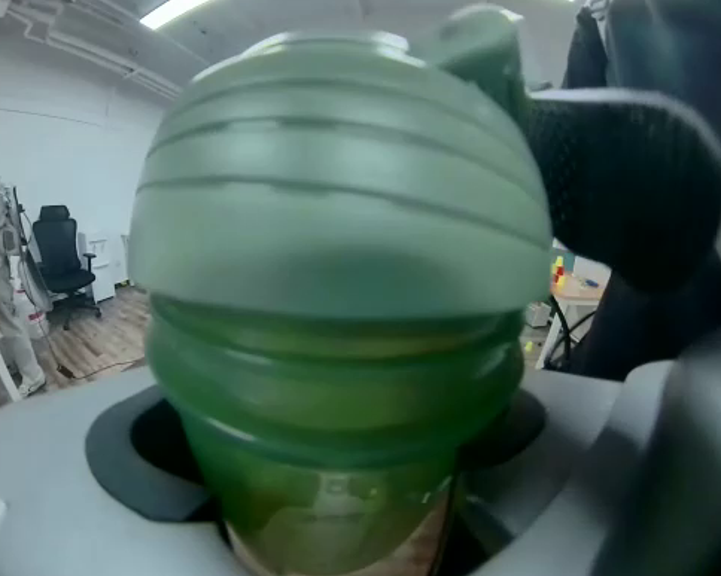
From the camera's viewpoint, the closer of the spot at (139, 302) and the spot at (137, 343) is the spot at (137, 343).
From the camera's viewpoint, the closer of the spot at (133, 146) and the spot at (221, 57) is the spot at (133, 146).
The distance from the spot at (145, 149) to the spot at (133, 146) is 20 cm.
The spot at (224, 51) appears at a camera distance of 186 cm.
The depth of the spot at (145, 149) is 188 cm.
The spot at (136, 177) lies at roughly 191 cm from the camera.
